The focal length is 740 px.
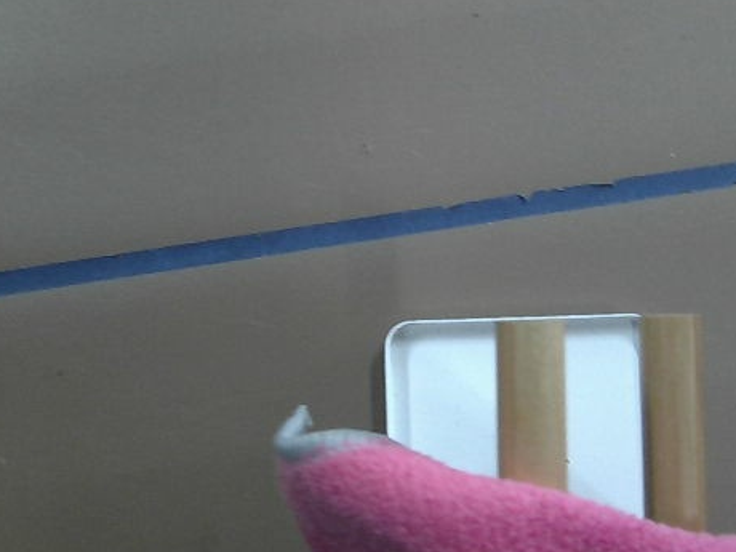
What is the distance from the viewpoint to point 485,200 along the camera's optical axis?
301 mm

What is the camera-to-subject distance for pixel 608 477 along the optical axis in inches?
11.30

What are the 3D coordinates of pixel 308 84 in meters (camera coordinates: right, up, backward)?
(-0.024, 0.079, -0.309)

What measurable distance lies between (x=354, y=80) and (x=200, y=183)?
75 millimetres

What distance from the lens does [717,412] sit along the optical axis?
0.945ft

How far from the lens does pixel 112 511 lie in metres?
0.30

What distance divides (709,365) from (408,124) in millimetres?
156

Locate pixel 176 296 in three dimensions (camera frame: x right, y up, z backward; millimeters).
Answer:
(-76, -8, -304)

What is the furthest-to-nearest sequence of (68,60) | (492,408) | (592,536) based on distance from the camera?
(68,60)
(492,408)
(592,536)

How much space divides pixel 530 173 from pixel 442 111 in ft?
0.14

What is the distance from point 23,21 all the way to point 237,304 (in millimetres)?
148

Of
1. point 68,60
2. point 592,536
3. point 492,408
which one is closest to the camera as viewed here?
point 592,536

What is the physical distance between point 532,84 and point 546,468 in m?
0.19

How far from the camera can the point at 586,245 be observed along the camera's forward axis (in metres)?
0.30

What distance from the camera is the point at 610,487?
28.7cm

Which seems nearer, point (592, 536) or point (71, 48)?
point (592, 536)

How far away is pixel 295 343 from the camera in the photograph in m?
0.30

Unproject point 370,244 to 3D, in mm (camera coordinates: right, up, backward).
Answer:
(1, 13, -302)

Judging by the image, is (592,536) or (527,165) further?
(527,165)

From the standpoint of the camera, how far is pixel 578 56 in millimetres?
304

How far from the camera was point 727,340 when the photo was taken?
0.29m

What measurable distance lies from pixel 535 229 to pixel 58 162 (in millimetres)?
196

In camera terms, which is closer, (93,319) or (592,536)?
(592,536)
